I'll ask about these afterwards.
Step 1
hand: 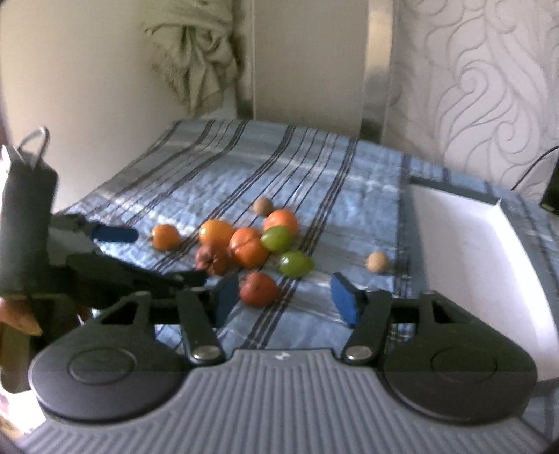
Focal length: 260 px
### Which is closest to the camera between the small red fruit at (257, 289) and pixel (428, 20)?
The small red fruit at (257, 289)

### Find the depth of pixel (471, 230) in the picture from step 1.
29.7 cm

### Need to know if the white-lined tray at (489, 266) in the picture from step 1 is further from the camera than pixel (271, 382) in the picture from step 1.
Yes

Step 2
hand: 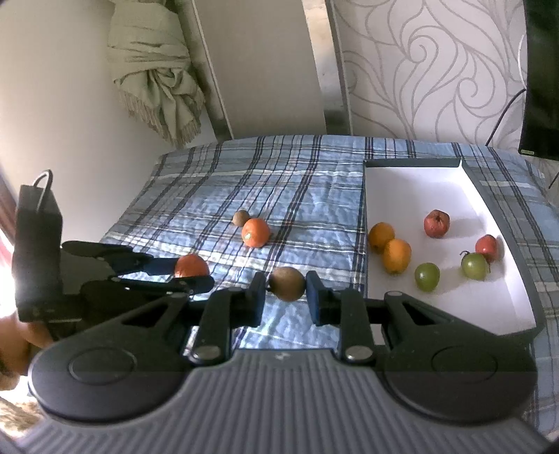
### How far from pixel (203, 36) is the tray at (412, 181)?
62.5 cm

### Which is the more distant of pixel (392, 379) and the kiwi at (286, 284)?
The kiwi at (286, 284)

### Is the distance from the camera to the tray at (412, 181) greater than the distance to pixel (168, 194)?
No

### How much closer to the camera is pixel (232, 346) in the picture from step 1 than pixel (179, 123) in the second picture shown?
46.7 cm

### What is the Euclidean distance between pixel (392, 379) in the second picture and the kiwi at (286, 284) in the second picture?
9.2 cm

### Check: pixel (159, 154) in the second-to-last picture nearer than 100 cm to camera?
Yes

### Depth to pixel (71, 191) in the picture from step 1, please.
44.5 cm

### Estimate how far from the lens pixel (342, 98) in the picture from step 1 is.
54.7 cm

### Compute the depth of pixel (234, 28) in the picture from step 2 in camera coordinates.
52.0 cm

